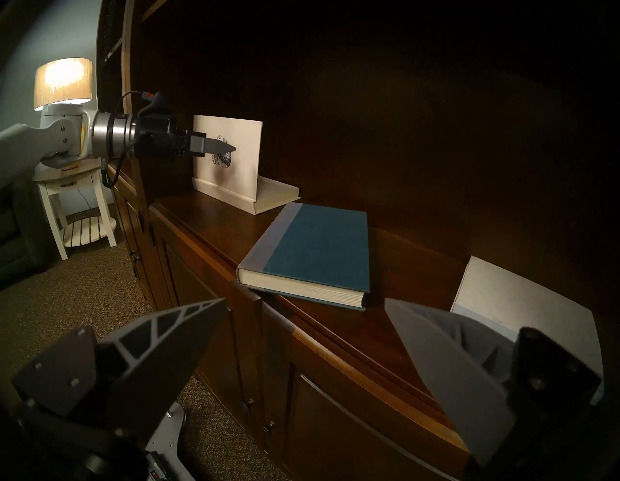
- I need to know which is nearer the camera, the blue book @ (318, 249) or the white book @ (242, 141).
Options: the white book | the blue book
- the blue book
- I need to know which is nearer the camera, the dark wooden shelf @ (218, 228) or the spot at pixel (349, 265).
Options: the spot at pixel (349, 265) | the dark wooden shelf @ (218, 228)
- the spot at pixel (349, 265)
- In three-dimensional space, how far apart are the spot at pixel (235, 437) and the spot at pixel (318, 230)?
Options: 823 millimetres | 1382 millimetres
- 823 millimetres
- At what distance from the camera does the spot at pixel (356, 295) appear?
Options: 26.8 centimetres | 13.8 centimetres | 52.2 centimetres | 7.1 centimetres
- 26.8 centimetres
